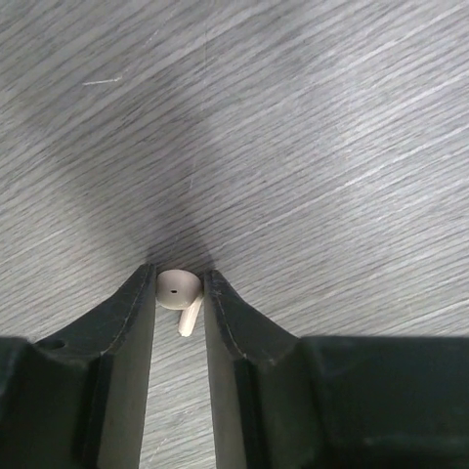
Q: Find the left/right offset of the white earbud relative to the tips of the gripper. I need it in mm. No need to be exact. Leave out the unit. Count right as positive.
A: 1
